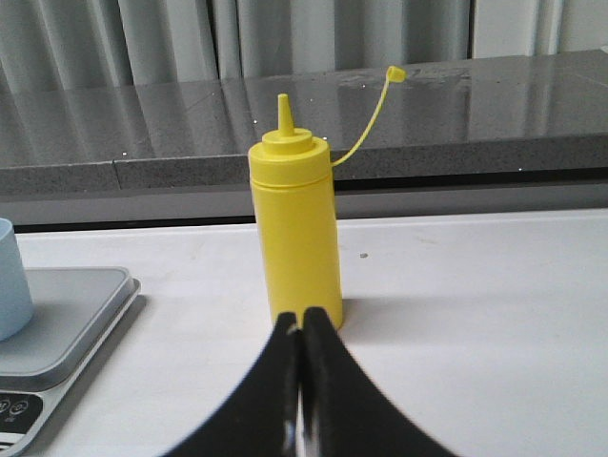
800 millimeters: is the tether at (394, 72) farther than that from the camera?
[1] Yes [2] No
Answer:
2
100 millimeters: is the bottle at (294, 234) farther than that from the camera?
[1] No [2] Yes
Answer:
2
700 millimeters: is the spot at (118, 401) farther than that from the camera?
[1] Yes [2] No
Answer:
2
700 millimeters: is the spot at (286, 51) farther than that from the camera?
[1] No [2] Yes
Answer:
2
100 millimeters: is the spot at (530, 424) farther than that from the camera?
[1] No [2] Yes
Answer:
2
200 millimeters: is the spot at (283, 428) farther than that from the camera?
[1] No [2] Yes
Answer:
1
